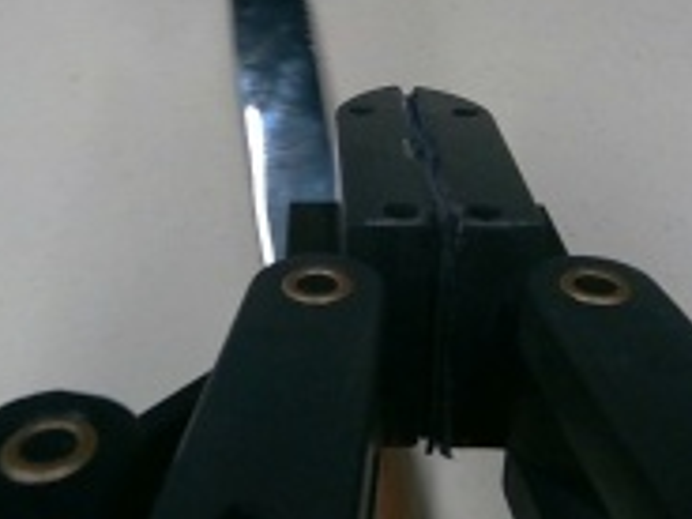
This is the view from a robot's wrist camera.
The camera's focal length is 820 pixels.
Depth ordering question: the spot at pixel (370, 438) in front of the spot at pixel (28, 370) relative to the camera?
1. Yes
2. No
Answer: 1
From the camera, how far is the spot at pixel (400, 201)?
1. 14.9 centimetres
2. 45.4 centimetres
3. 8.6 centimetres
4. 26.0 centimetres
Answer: 3
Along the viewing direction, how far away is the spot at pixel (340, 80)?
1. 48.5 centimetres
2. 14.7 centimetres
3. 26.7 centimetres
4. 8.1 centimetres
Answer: 2
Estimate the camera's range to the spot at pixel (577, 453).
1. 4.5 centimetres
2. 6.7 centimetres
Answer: 2
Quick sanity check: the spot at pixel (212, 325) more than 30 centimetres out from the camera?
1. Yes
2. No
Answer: 2
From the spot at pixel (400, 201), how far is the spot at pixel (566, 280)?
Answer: 1.9 centimetres.
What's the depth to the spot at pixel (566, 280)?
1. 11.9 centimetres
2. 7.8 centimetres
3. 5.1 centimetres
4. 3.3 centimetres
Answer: 2
